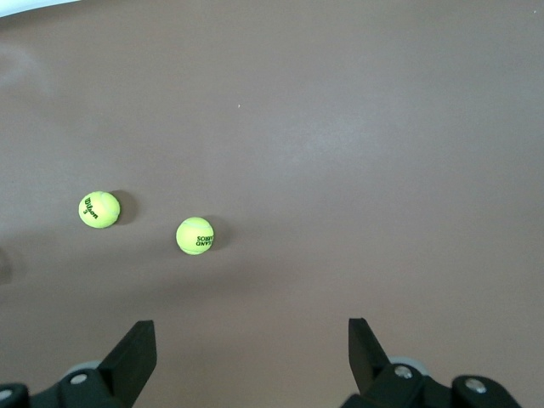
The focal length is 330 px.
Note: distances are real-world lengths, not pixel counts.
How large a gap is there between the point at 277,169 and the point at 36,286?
1.761 feet

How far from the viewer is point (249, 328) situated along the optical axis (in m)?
0.661

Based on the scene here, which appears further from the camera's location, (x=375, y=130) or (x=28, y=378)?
(x=28, y=378)

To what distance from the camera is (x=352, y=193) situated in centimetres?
63.5

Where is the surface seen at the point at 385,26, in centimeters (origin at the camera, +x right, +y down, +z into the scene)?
(20.7, -33.2, 60.6)

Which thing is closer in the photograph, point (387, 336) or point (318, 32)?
point (318, 32)

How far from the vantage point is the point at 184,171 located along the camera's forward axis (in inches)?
24.99

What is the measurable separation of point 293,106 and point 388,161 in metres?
0.208

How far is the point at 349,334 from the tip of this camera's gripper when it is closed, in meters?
0.052

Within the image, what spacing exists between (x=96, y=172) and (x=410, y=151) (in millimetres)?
609

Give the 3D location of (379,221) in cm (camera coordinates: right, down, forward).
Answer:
(20.5, 3.1, 64.0)

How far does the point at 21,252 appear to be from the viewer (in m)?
0.649

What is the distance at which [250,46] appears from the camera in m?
0.611

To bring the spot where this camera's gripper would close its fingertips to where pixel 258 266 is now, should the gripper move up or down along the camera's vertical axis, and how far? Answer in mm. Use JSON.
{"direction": "down", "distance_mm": 61}

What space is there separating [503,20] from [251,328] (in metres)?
0.755

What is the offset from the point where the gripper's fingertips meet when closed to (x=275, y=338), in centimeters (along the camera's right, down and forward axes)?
(1.5, 20.9, 49.8)

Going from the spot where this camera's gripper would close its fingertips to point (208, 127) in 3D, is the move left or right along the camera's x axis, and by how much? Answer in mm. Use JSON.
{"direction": "left", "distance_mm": 113}

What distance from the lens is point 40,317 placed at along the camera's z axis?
66.2cm

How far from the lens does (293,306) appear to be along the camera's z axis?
2.153 ft

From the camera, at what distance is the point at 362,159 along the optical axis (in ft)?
2.065

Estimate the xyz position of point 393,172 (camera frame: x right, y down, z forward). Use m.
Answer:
(0.229, -0.062, 0.631)

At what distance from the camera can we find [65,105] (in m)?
0.625

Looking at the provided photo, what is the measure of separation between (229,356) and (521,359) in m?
0.592

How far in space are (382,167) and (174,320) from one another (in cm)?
51.0

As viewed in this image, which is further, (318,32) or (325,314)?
(325,314)
